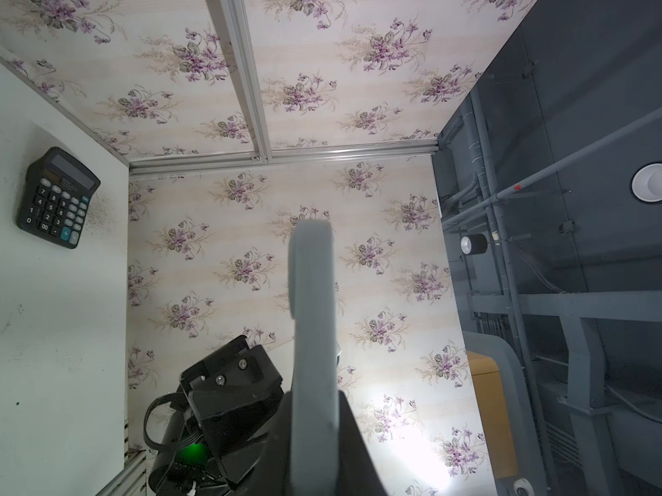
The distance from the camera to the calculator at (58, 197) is 47.1 cm.
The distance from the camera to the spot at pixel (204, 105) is 64.6 cm.
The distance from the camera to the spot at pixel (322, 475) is 6.3 cm.
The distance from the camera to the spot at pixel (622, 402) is 191.2 cm.
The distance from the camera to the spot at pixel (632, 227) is 216.0 cm.
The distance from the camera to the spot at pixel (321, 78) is 63.1 cm.
